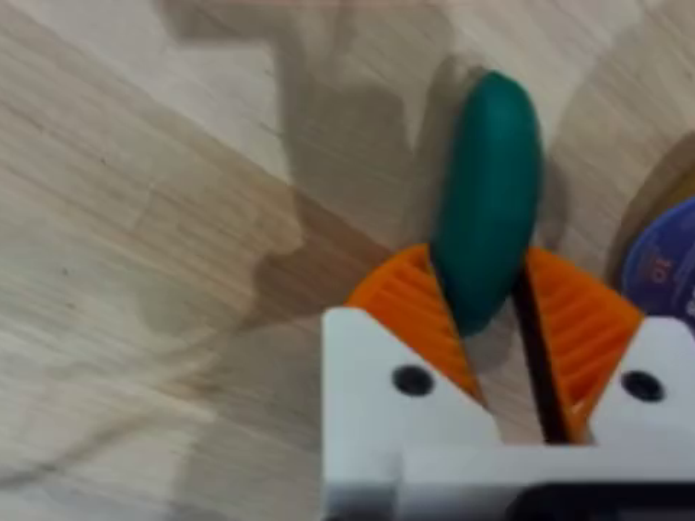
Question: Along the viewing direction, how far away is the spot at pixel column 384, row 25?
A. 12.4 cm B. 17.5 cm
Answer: A

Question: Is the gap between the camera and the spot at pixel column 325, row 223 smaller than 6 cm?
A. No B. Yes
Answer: A

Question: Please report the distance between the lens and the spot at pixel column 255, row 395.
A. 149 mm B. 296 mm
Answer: A

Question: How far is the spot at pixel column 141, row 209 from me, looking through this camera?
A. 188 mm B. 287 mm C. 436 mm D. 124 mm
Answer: D

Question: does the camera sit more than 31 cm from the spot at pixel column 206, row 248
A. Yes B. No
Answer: B

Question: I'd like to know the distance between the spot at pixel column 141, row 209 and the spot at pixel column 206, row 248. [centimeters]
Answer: 1.8 cm

